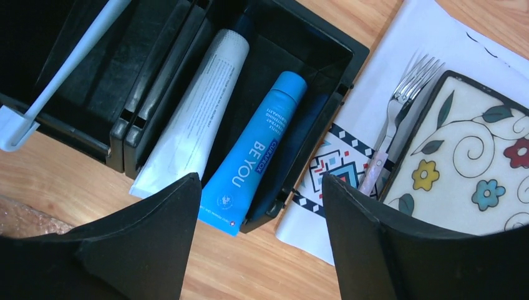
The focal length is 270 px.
Measured from the fingertips, the pink handle is 178 mm away.
The straight-line distance between the gripper tips and the square floral plate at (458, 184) is 256 mm.
